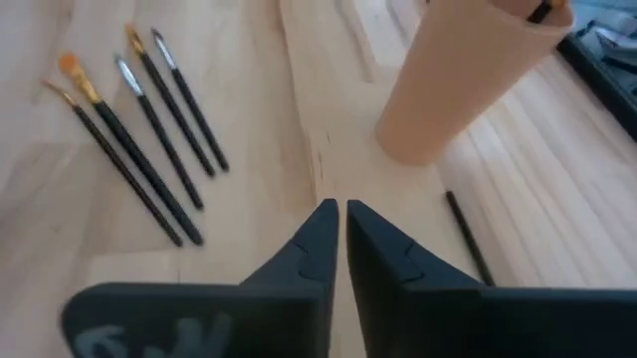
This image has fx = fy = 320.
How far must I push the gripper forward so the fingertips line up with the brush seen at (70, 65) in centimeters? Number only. 16
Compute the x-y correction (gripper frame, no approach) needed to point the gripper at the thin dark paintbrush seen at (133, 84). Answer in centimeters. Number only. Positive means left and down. 15, -4
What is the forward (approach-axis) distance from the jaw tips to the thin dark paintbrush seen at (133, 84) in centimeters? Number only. 16
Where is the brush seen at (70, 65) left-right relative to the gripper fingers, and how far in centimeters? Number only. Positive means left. 20
